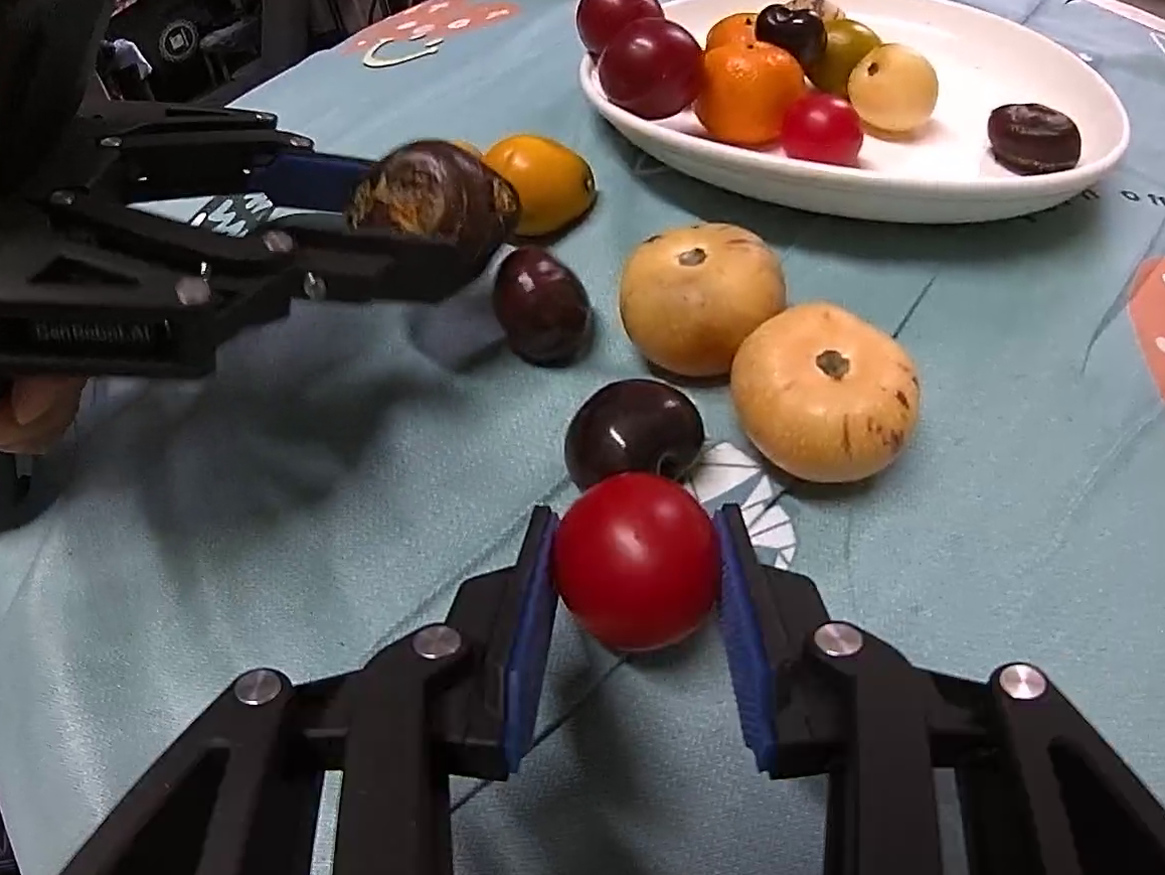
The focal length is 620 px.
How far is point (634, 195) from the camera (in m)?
0.23
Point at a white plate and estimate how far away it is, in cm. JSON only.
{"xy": [936, 184], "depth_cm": 15.9}
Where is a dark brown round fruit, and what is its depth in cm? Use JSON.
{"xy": [538, 298], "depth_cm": 16.7}
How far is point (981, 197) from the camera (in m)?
0.16
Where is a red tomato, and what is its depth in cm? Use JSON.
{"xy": [634, 548], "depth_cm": 10.1}
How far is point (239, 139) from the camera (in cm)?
14.9
